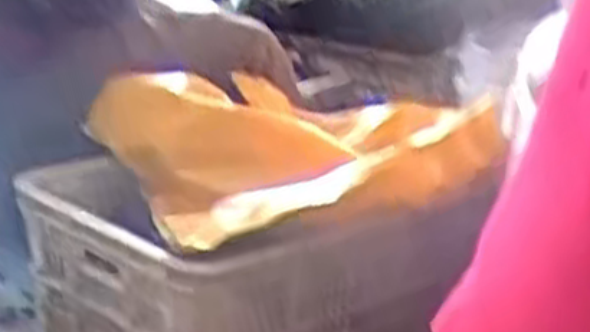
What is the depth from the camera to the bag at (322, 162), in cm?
120.6
